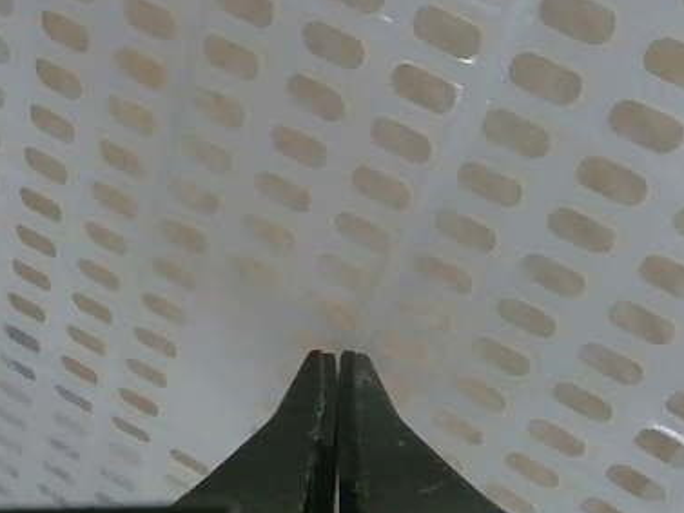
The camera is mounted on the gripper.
farther item, pixel [64, 396] vs pixel [590, 445] = pixel [64, 396]
pixel [376, 31] / pixel [64, 396] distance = 13.4 cm
pixel [577, 406] z distance from camera = 17.2 cm
pixel [672, 508] vs pixel [263, 454] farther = pixel [672, 508]
